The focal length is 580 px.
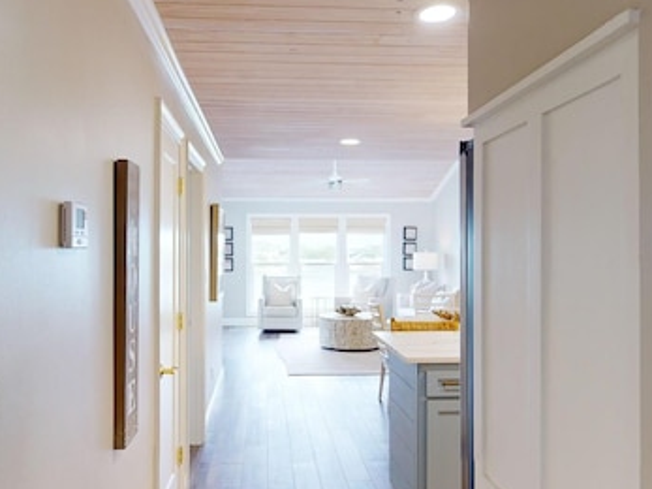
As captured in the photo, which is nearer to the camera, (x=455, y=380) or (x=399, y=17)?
(x=399, y=17)

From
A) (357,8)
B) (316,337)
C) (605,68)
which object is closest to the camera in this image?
(605,68)

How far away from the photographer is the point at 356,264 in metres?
10.6

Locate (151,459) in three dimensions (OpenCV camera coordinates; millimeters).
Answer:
(-723, 887, 2351)

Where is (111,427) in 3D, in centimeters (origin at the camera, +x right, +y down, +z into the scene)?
(-66, 57, 176)

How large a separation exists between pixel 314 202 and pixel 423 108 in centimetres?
653

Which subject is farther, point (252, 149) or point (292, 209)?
point (292, 209)

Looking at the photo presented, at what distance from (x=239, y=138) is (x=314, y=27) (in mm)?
2481

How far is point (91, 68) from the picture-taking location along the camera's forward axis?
4.98 ft

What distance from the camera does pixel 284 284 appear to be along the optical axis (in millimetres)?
10003

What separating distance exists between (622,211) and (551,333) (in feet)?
1.21

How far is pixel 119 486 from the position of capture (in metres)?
1.86

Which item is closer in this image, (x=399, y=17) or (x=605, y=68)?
(x=605, y=68)

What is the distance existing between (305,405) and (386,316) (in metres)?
4.67

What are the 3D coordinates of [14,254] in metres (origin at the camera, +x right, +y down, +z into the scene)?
(-0.59, 0.02, 1.06)

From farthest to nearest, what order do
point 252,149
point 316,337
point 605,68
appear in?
1. point 316,337
2. point 252,149
3. point 605,68

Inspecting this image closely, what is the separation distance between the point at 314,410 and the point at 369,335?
301 cm

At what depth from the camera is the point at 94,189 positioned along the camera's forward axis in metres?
1.58

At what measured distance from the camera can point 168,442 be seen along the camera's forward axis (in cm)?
284

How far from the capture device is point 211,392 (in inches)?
203

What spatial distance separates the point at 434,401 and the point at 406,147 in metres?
2.98

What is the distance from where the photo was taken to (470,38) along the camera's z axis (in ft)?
5.89

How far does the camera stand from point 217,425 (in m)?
4.59
